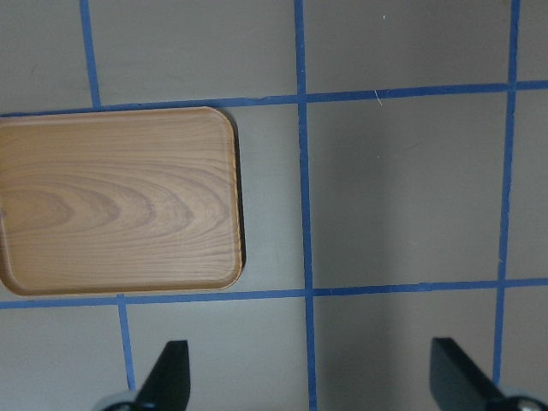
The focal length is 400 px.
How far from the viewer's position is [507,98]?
456 mm

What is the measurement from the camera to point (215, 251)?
0.493 m

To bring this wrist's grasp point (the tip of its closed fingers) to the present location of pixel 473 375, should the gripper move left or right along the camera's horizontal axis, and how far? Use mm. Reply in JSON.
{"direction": "right", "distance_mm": 47}

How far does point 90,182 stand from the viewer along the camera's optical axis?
48.0cm

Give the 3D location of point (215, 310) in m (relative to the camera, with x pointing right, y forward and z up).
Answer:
(-0.080, 0.509, -0.136)

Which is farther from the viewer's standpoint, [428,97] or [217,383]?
[217,383]

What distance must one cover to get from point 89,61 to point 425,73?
0.387 m

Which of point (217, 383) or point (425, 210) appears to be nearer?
point (425, 210)

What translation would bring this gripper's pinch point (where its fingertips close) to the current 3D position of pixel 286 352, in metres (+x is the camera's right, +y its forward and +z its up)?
(-0.001, 0.358, -0.135)

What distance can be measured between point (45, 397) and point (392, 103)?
1.949ft

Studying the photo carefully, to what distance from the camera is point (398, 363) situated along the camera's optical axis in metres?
0.519

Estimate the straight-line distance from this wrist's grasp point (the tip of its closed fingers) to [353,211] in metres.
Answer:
0.336

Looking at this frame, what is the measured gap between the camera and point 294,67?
0.454 m

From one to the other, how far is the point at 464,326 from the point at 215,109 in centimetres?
41.5

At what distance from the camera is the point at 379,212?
0.483 m

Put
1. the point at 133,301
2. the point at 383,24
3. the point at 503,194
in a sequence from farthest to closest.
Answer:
the point at 133,301, the point at 503,194, the point at 383,24

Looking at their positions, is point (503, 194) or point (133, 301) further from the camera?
point (133, 301)

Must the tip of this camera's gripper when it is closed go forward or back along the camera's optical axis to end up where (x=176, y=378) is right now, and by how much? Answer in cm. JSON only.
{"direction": "back", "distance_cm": 3.0}

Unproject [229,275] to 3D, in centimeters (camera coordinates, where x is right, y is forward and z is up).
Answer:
(-6.0, 49.8, -8.9)

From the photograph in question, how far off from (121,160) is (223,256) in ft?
0.553

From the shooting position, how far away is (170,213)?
0.485 meters

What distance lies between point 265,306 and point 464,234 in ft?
0.865

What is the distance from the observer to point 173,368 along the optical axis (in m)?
0.127

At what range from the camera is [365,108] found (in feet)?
1.512

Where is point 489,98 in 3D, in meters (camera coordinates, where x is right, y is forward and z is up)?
(0.244, 0.457, 0.122)

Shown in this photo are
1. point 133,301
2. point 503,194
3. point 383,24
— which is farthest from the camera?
point 133,301

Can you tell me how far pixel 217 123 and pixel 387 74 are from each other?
205 millimetres
